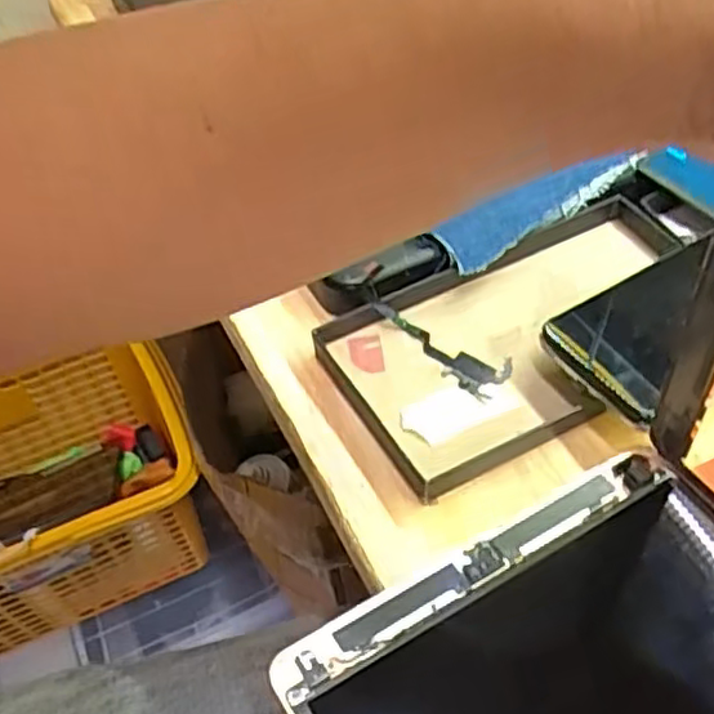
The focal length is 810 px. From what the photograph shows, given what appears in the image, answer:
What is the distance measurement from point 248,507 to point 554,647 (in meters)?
0.37

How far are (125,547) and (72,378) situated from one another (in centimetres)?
20.3

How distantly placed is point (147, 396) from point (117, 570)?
210 mm

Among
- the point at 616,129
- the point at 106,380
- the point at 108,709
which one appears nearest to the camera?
the point at 616,129

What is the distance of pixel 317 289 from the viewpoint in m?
0.37

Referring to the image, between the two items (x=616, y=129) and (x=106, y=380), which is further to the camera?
(x=106, y=380)

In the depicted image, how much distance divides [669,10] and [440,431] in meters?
0.23

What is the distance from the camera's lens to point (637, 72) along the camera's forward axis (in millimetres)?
138

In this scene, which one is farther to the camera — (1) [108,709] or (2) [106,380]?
(2) [106,380]

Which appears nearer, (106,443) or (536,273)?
(536,273)

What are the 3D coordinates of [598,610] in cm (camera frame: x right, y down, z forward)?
(11.9, 12.6, 38.3)

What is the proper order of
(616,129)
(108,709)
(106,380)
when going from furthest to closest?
1. (106,380)
2. (108,709)
3. (616,129)

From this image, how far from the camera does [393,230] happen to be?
197 millimetres

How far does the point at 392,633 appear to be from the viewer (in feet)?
0.87

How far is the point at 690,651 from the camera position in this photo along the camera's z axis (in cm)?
33.9

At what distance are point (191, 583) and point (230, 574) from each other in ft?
0.15

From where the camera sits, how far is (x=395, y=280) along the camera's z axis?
0.38m

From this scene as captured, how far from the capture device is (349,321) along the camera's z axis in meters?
0.37

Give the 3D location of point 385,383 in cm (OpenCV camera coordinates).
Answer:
(1.3, 1.4, 35.7)

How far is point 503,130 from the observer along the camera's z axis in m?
0.16

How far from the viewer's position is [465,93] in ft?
0.50

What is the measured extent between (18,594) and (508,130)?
754 mm

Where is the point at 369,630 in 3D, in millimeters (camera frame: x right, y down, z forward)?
(4, 94, 267)
